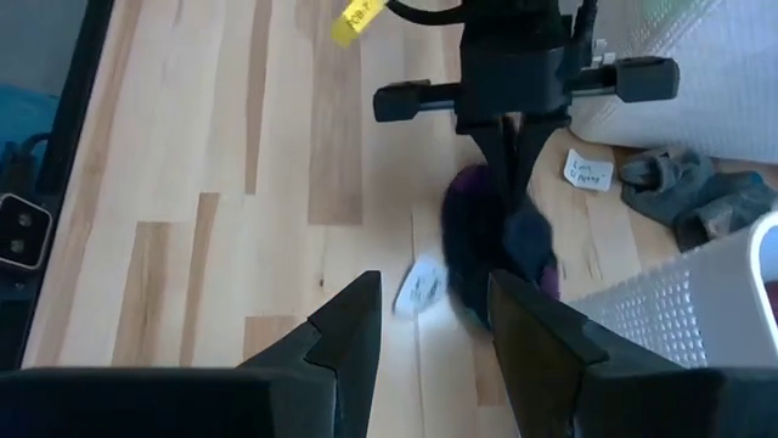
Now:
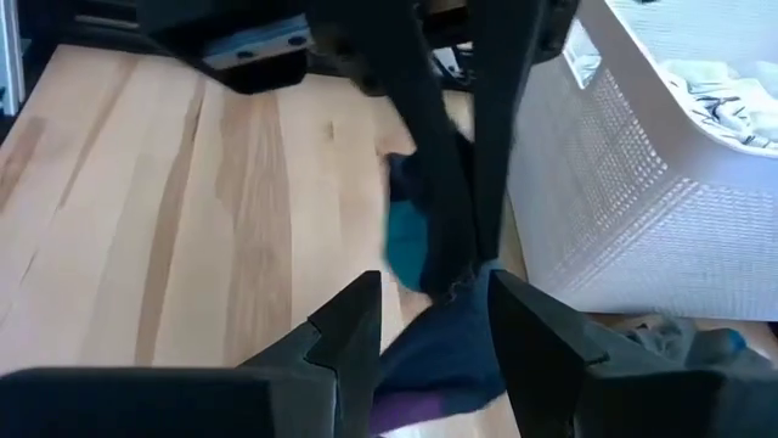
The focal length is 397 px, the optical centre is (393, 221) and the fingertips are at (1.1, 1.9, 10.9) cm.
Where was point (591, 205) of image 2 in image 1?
[631, 23]
